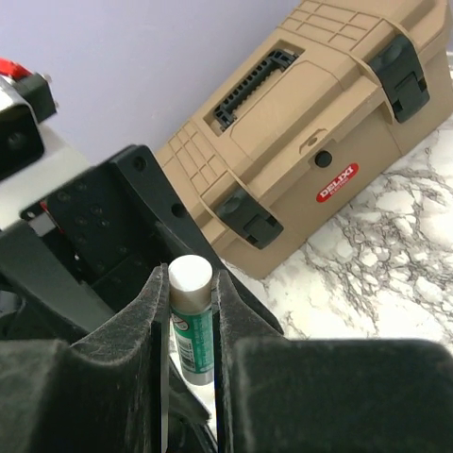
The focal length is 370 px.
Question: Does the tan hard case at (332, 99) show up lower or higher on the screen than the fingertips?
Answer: In the photo, the tan hard case at (332, 99) appears higher than the fingertips.

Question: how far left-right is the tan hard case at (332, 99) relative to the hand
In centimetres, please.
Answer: My estimate is 16.0 cm right.

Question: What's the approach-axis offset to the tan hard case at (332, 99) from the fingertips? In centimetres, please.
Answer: About 34.4 cm, forward only.

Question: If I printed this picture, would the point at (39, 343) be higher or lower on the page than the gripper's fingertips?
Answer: In the picture, the point at (39, 343) appears lower than the gripper's fingertips.

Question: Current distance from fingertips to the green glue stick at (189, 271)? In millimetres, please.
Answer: My estimate: 12 mm.

